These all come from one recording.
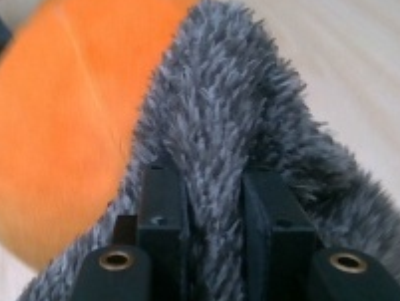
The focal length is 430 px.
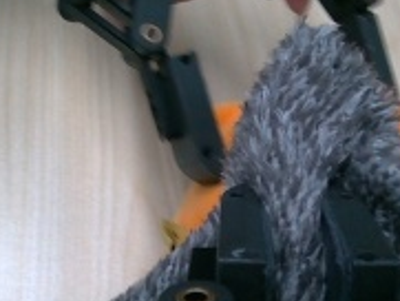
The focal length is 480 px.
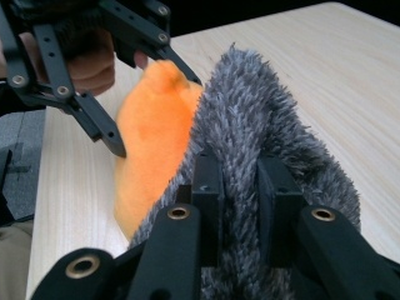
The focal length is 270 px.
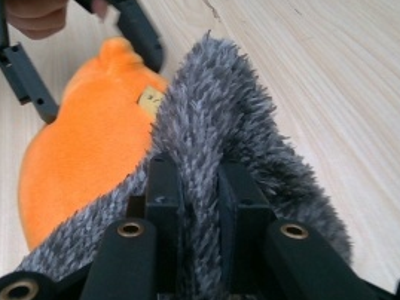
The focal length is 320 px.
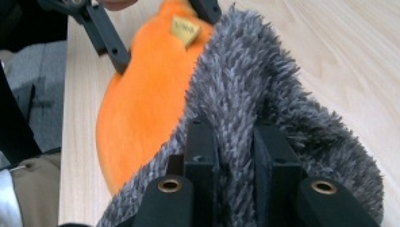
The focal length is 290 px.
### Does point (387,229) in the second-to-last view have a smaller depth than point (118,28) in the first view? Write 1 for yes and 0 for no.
0

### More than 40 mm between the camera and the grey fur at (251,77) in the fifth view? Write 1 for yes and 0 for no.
1

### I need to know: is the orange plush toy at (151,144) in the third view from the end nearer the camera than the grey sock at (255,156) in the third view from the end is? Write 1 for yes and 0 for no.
0

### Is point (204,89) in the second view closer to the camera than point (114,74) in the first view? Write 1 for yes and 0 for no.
0

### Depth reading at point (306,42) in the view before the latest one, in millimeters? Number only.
330

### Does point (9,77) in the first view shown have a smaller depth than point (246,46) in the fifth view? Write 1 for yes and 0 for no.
0

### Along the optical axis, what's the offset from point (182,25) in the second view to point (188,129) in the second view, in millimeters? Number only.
-157

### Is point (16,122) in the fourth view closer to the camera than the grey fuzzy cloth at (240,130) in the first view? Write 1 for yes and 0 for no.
0

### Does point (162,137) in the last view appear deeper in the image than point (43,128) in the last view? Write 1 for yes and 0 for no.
0

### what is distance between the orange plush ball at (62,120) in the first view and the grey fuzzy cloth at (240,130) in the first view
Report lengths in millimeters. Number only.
50

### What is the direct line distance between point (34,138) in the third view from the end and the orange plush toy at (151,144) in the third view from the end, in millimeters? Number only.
1563

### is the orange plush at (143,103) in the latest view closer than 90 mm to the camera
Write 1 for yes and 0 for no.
0

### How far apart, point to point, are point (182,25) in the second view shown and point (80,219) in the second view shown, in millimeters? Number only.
142

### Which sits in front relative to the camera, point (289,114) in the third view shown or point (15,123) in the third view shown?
point (289,114) in the third view shown

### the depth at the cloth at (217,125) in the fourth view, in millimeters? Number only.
86

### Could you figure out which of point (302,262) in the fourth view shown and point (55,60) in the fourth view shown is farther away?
point (55,60) in the fourth view shown

